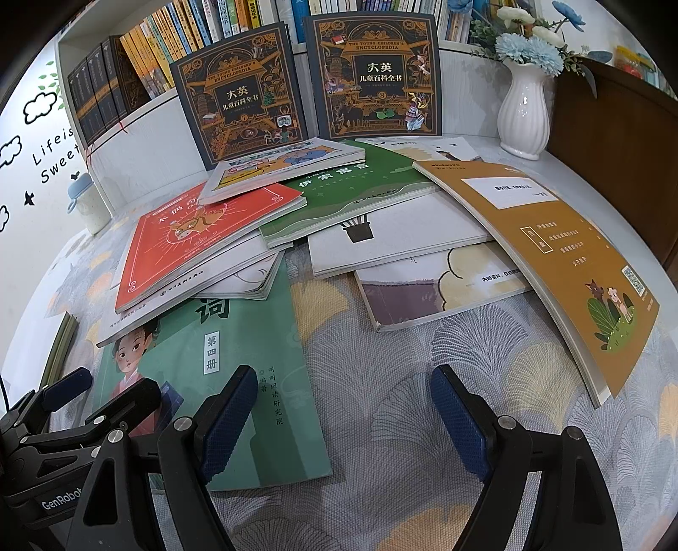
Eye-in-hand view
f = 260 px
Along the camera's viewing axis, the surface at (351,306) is 14.2 centimeters out.
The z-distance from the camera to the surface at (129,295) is 14.3 centimeters.
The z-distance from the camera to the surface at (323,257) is 15.2 centimeters.
